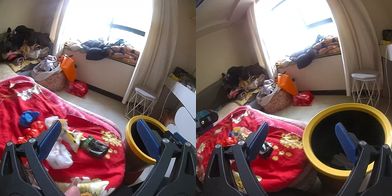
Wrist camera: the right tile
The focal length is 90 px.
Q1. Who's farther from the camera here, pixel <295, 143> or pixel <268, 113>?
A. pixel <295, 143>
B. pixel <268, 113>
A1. B.

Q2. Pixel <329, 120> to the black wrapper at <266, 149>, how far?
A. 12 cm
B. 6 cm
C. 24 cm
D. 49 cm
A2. C.

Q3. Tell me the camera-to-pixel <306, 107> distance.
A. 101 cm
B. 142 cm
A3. B.

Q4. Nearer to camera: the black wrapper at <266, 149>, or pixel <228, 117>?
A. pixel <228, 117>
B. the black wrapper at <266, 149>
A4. B.

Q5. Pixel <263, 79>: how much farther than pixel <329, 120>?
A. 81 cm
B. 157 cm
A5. B.

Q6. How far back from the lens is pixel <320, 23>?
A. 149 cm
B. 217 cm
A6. A.

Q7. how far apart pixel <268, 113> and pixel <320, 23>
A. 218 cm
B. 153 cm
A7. A.

